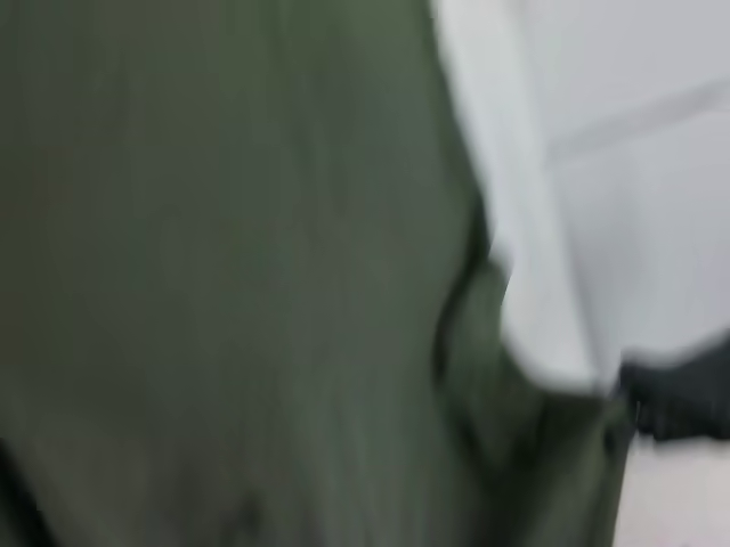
Prompt: Find the depth of the surface at column 696, row 505.
A) 492 mm
B) 722 mm
Response: B

Prompt: please estimate depth for the surface at column 696, row 506
A) 3489 mm
B) 1587 mm
C) 722 mm
D) 7667 mm
Response: C

Prompt: Guess how far the surface at column 648, row 179 is from the lens.
A) 1392 mm
B) 716 mm
Response: B

Prompt: Range to the surface at column 724, row 522?
A) 718 mm
B) 388 mm
Response: A

Prompt: If I drew a straight line from the surface at column 724, row 522 to the surface at column 696, row 505, how long would it be?
A) 67 mm
B) 16 mm
C) 33 mm
D) 8 mm
Response: C

